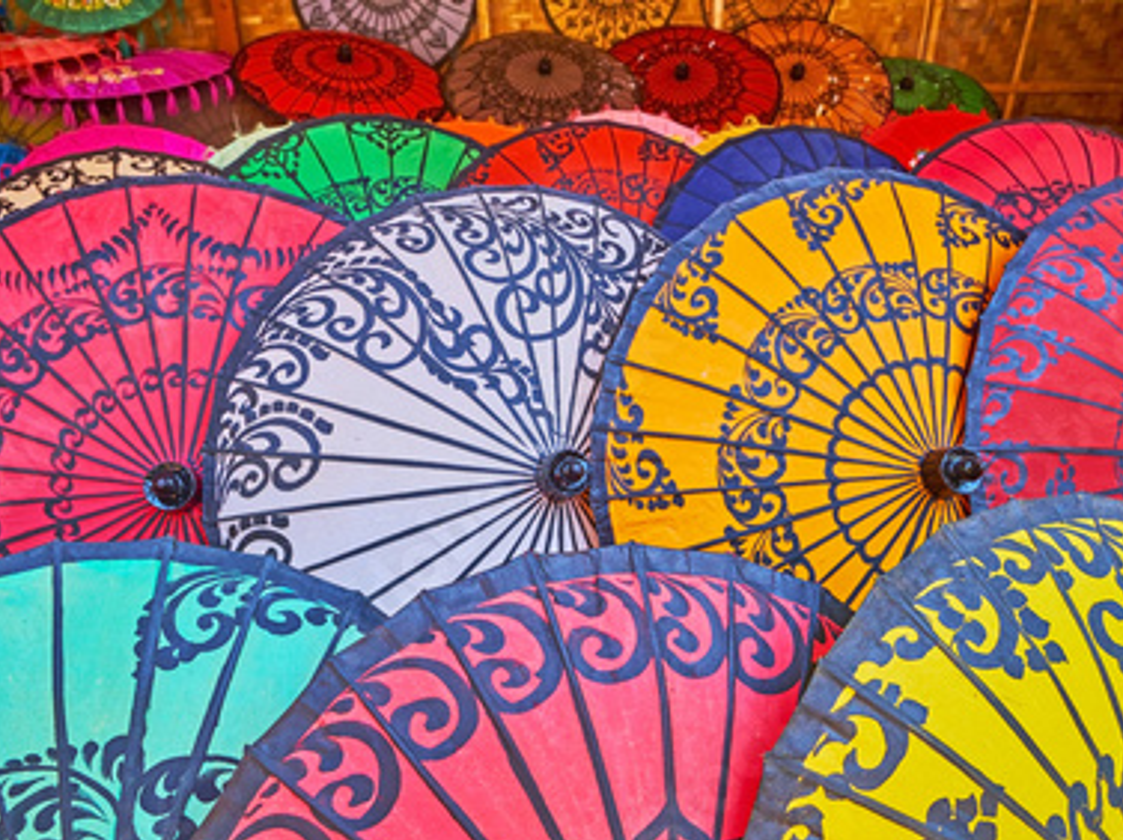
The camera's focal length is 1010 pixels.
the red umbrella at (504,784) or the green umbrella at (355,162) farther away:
the green umbrella
